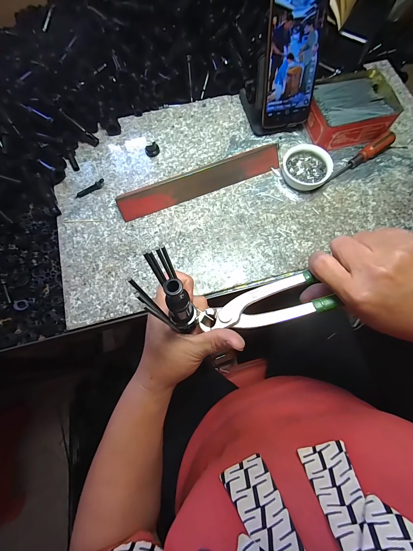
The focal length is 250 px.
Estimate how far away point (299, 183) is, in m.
0.378
